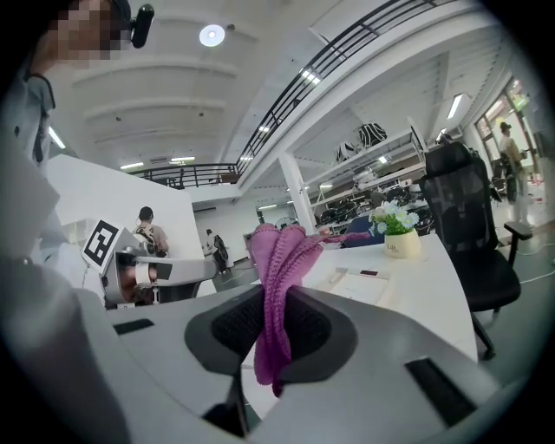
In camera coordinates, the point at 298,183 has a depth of 2.5 m.
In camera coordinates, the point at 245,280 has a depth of 3.1 m.
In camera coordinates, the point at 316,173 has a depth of 4.5 m.
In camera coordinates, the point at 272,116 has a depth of 2.7 m.
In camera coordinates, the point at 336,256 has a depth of 0.6 m.
